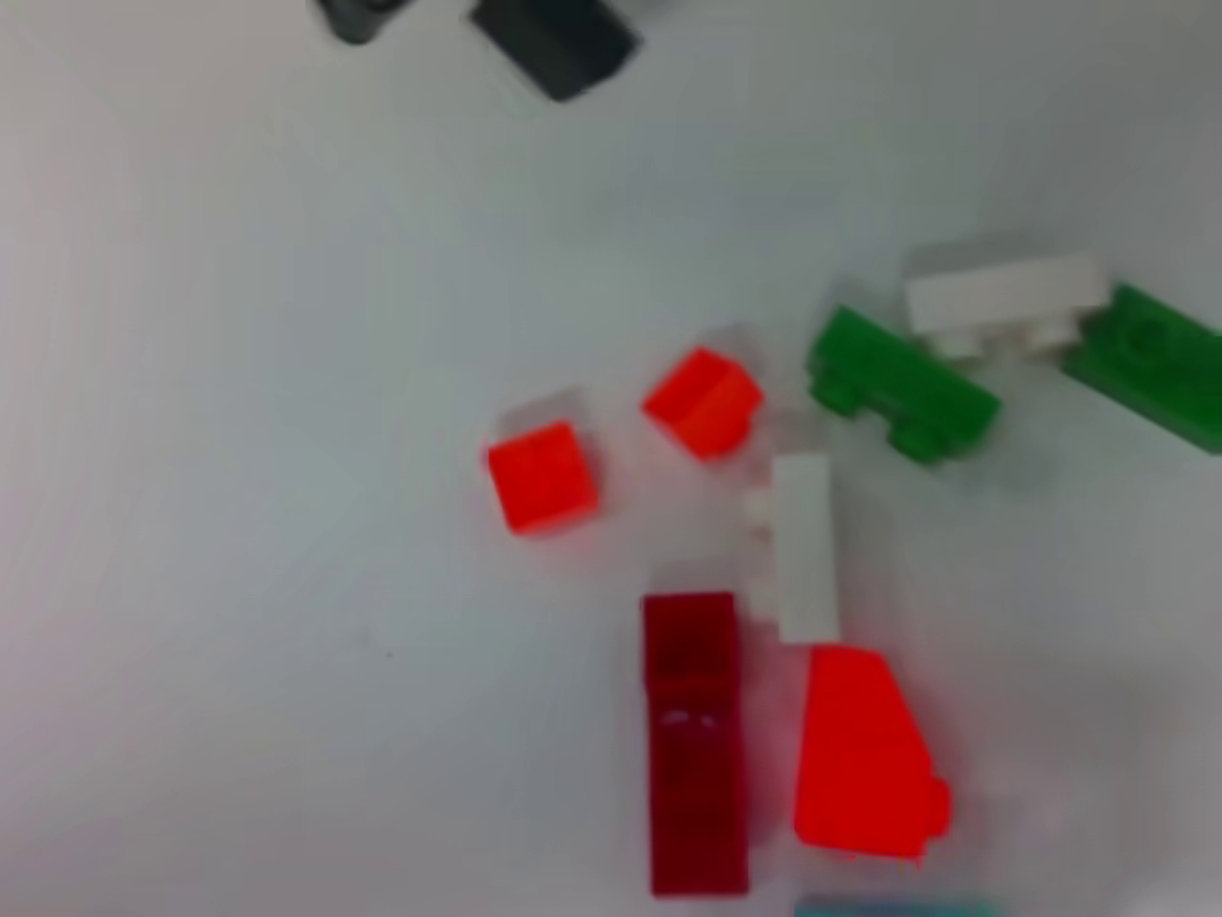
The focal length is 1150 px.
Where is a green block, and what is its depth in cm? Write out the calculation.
Pixel: (863, 367)
Endpoints: (816, 344), (978, 442)
Span in pixels = sqrt((978 - 816)**2 + (442 - 344)**2) = 189 px
Physical span ~ 3.1 cm
Distance from the camera = focal length * physical span / span in pixels = 1150 * 3.1 / 189 = 18.9 cm
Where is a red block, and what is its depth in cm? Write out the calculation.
Pixel: (707, 402)
Endpoints: (673, 372), (748, 437)
Span in pixels = sqrt((748 - 673)**2 + (437 - 372)**2) = 99 px
Physical span ~ 1.7 cm
Distance from the camera = focal length * physical span / span in pixels = 1150 * 1.7 / 99 = 19.7 cm
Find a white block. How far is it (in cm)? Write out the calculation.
Pixel: (1028, 300)
Endpoints: (912, 325), (1110, 296)
Span in pixels = sqrt((1110 - 912)**2 + (325 - 296)**2) = 200 px
Physical span ~ 3.2 cm
Distance from the camera = focal length * physical span / span in pixels = 1150 * 3.2 / 200 = 18.4 cm
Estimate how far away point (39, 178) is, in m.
0.222
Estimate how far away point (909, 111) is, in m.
0.211
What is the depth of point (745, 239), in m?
0.210
